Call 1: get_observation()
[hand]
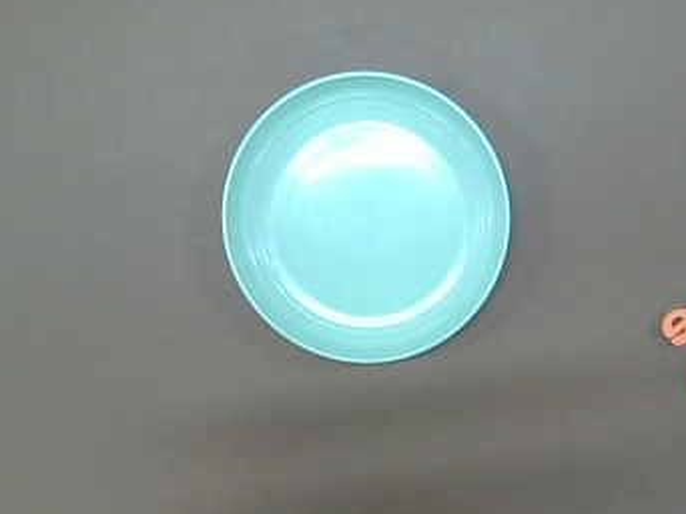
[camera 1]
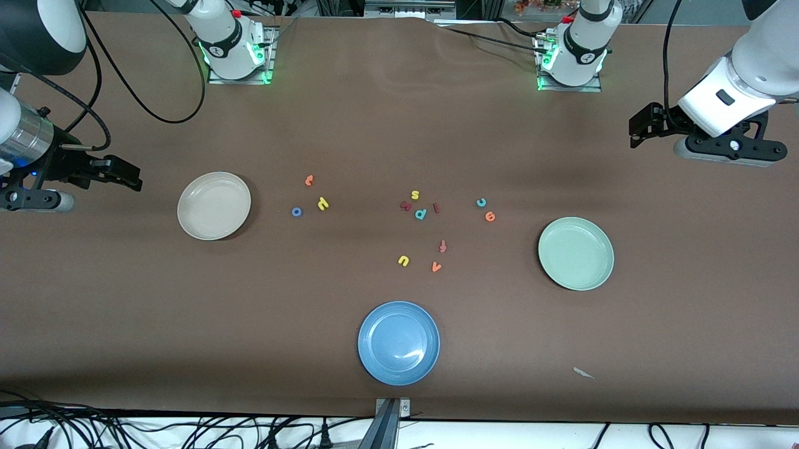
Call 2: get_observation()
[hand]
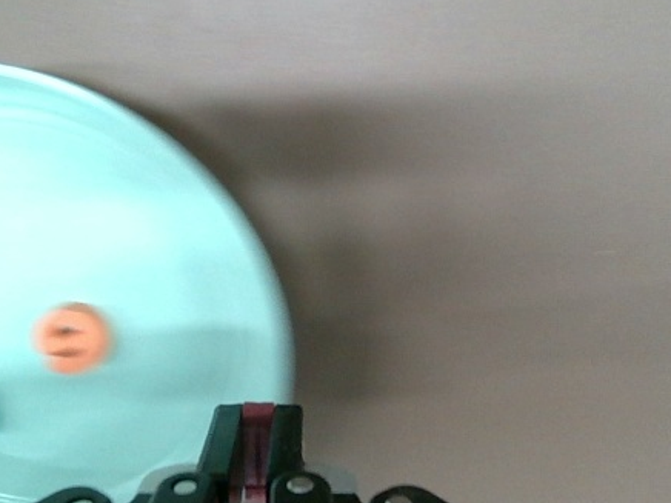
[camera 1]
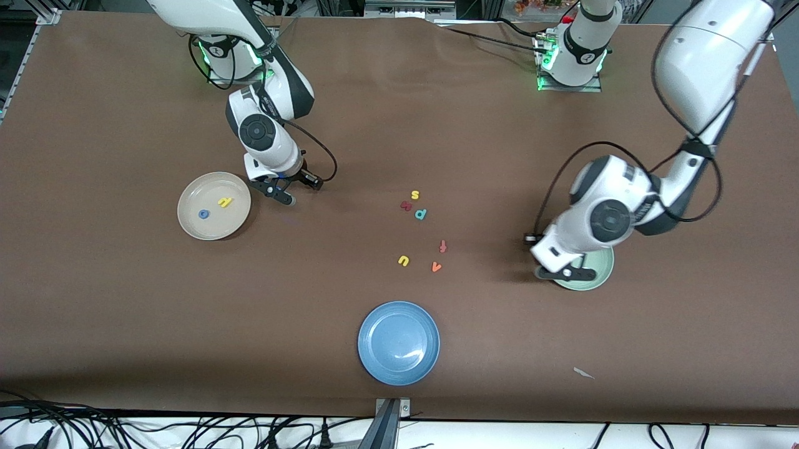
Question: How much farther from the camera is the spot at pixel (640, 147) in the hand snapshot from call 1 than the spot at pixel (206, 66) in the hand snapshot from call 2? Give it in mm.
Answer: 353

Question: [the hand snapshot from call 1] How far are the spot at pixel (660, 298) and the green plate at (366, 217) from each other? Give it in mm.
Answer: 221

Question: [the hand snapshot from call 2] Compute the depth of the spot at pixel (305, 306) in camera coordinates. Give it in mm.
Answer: 225

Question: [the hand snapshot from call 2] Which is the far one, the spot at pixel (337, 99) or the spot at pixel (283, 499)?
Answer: spot at pixel (337, 99)

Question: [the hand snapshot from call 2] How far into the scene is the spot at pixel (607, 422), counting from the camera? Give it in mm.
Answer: 251

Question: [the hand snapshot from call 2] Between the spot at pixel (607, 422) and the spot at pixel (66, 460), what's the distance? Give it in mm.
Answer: 215

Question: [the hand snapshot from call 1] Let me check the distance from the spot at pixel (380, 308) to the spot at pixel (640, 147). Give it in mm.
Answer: 215

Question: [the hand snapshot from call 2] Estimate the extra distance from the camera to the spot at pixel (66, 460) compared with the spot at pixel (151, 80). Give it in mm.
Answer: 37

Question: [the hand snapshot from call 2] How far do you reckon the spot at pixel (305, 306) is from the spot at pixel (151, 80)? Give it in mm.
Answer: 98

